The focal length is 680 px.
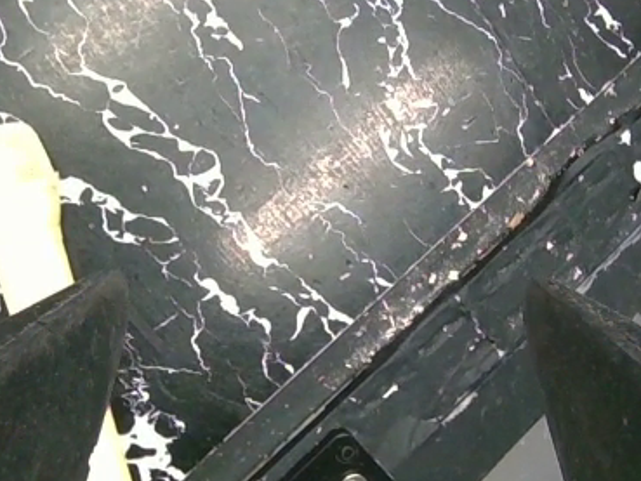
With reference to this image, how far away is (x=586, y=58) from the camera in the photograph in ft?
1.507

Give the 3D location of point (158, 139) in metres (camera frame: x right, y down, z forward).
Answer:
(-0.091, -0.057, 0.385)

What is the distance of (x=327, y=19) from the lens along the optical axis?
403mm

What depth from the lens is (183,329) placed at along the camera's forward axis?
40.6 cm

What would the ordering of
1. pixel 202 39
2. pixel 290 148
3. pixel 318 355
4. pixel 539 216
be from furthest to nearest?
pixel 539 216 → pixel 318 355 → pixel 290 148 → pixel 202 39

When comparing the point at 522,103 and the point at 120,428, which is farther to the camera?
the point at 522,103

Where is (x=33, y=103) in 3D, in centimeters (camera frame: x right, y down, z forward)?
(-15.4, -7.4, 36.3)

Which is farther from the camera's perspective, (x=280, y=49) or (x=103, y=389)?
(x=280, y=49)

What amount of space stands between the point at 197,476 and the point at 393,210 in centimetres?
20.4

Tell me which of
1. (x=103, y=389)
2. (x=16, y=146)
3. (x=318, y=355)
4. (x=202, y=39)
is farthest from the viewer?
(x=318, y=355)

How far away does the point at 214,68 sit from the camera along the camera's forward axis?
0.388 metres

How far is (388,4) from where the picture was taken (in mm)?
412

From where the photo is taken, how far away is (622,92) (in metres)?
0.474

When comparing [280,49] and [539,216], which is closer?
[280,49]

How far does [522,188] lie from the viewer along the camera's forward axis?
0.462 meters

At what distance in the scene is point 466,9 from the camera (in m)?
0.428

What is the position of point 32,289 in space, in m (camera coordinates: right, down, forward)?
(-0.145, 0.024, 0.344)

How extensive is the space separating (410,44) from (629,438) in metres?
0.356

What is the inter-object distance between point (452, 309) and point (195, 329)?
6.77 inches

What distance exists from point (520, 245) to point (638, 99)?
5.48 inches

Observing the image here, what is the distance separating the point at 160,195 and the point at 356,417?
193 mm

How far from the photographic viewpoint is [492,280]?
0.467 m

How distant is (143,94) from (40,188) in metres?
0.080
